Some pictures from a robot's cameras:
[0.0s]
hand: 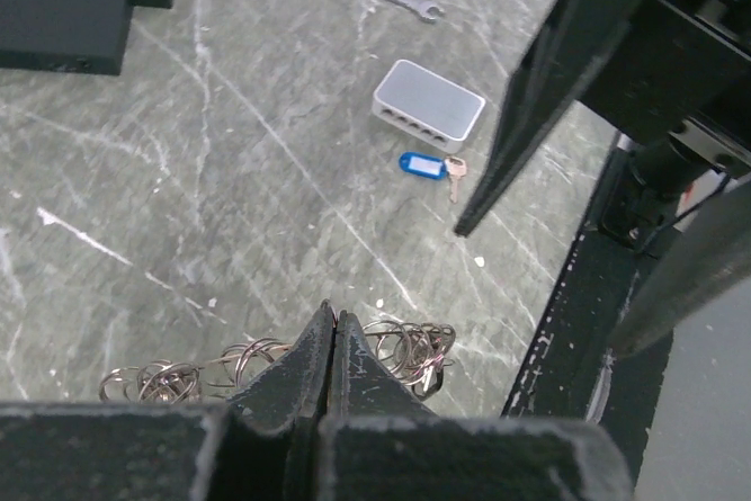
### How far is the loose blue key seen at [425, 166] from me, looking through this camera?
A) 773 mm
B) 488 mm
B

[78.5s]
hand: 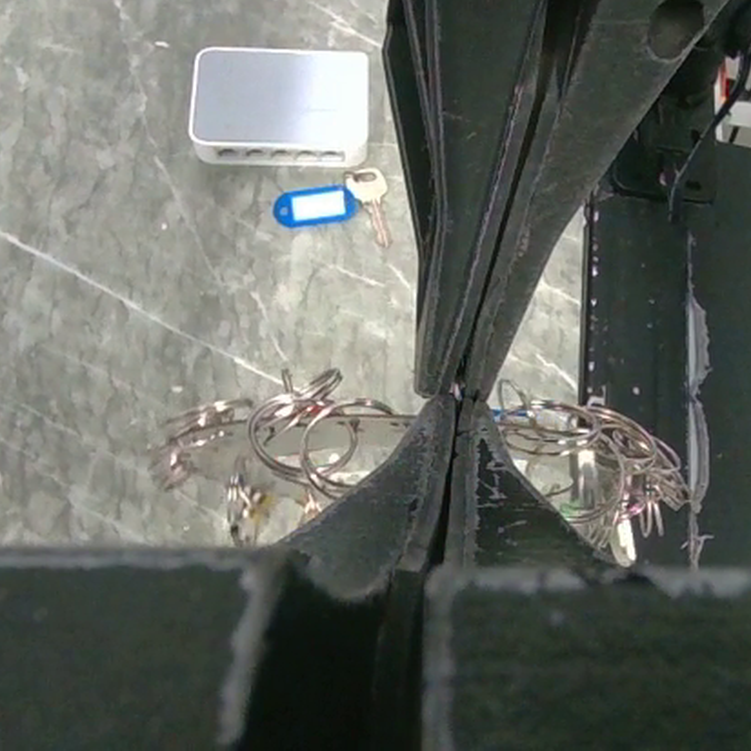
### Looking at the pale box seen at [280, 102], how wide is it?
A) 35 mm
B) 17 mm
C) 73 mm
C

